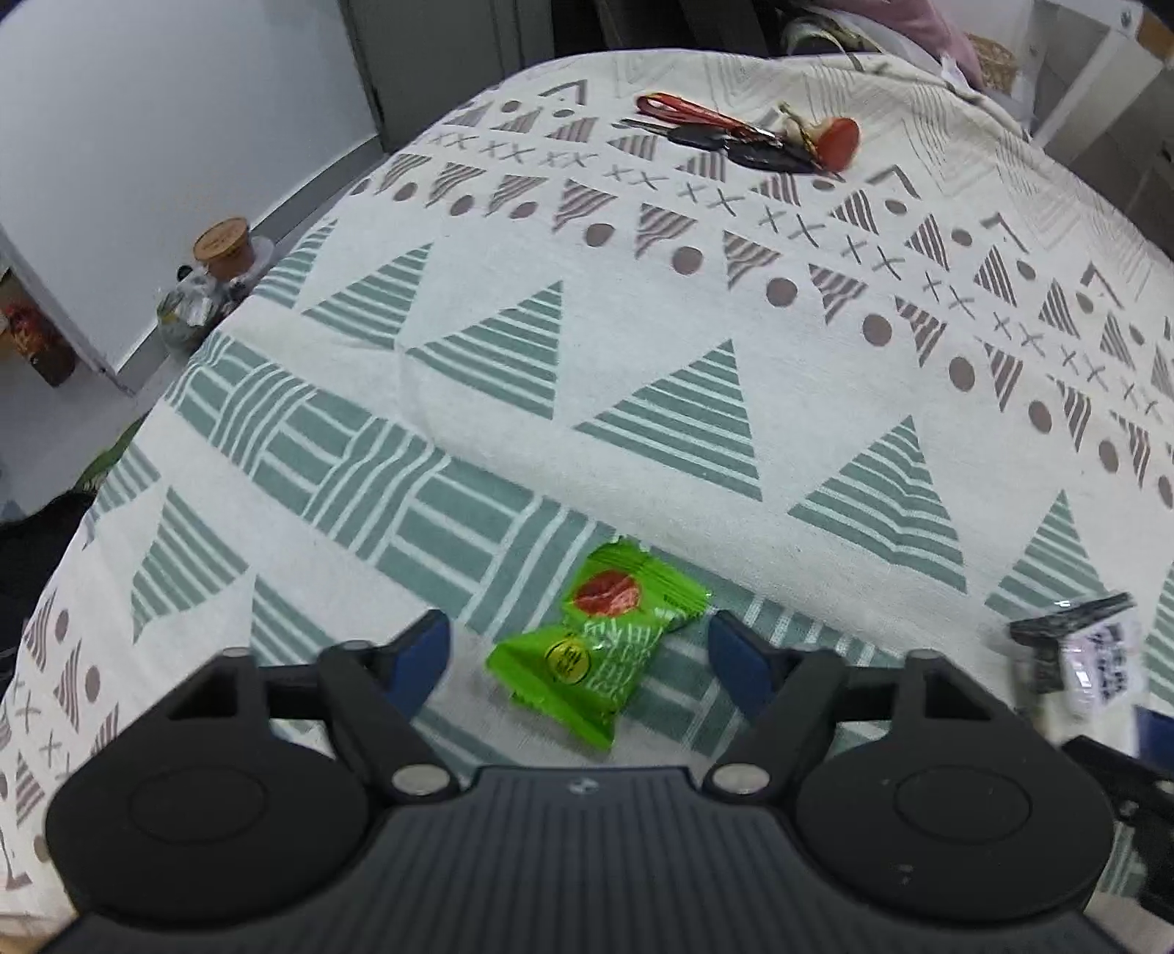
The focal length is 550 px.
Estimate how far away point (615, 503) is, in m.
0.189
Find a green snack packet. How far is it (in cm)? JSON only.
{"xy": [602, 635], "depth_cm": 14.9}
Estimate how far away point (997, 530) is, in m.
0.165
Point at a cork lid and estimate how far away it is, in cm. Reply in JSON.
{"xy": [219, 245], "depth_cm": 85.9}
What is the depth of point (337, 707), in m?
0.075
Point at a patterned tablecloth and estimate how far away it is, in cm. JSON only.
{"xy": [513, 352], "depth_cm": 22.6}
